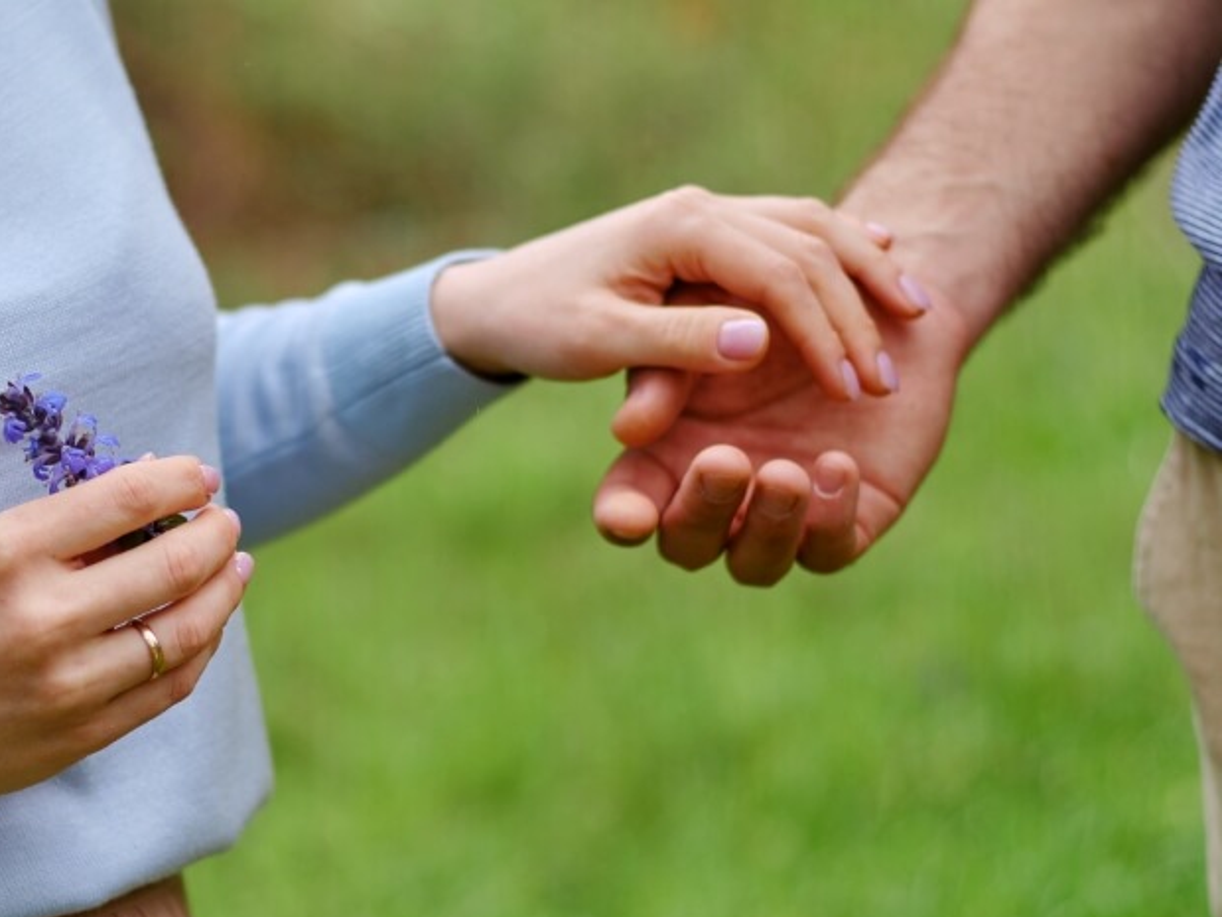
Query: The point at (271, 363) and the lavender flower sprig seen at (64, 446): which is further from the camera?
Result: The point at (271, 363) is more distant.
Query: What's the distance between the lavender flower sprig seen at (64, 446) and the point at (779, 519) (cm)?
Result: Roughly 29.8 cm.
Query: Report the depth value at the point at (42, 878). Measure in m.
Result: Roughly 1.006 m from the viewpoint.
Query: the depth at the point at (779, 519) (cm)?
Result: About 114.6 cm from the camera.
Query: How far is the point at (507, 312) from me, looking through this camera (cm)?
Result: It's about 115.5 cm away.
